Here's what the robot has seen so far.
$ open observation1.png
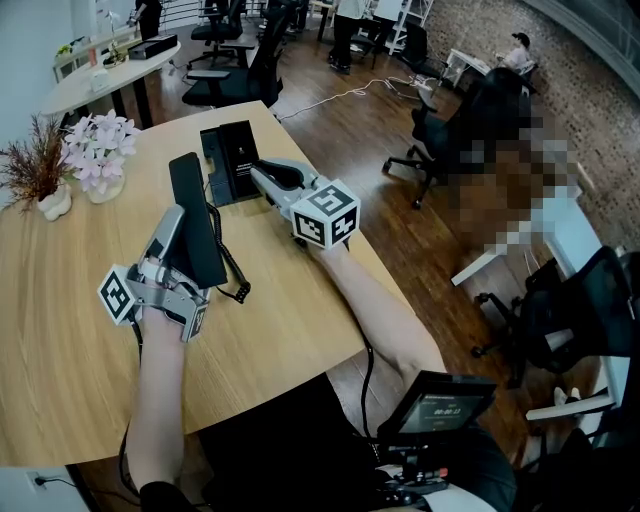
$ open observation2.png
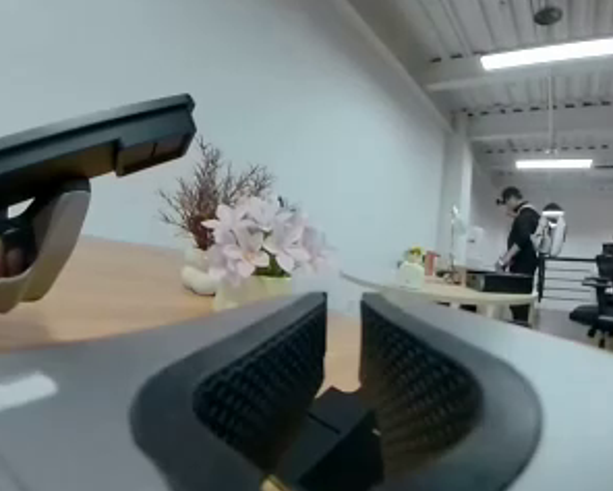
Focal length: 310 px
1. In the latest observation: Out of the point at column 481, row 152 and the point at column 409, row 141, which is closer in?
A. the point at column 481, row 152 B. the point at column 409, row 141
B
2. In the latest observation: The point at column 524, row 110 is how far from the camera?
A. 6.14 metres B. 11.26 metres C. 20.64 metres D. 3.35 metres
D
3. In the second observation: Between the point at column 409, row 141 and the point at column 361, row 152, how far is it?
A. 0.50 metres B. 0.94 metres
B
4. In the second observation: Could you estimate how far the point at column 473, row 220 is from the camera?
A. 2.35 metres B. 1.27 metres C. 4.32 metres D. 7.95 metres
C
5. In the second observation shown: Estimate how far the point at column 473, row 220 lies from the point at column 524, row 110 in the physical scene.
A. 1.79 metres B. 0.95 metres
A
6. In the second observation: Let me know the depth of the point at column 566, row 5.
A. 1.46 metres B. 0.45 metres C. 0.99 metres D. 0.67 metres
A
